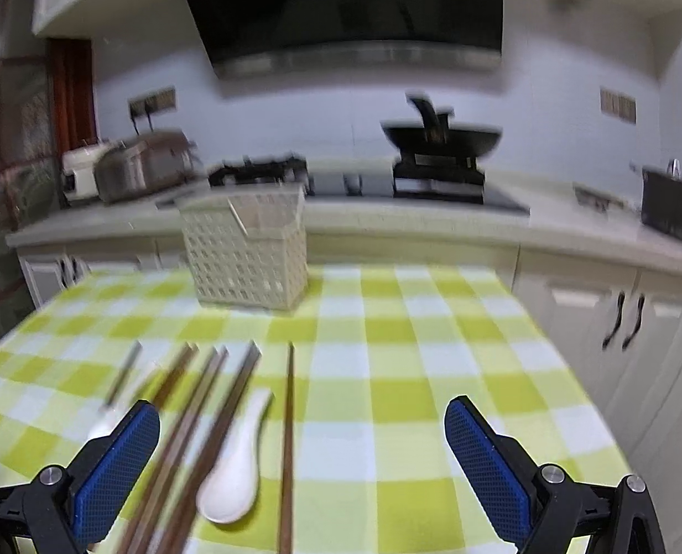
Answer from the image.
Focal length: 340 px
In terms of depth, which comes first from the camera: the spot at (310, 255) or the spot at (392, 466)? Answer: spot at (392, 466)
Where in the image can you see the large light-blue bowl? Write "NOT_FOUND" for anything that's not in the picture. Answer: NOT_FOUND
If I'm looking through this camera, how far away is the cream lattice utensil basket in cm? Roughly is fine. Just the number. Write "NOT_FOUND" for anything that's not in the picture. Answer: 40
Does this frame include the black wok? Answer: yes
Quick sanity check: the green-and-white checked tablecloth located at (411, 413) more than 41 cm out from the camera? Write "NOT_FOUND" for anything that's not in the picture. Answer: no
Which is further off, the spot at (160, 100) or the spot at (73, 446)? Answer: spot at (160, 100)
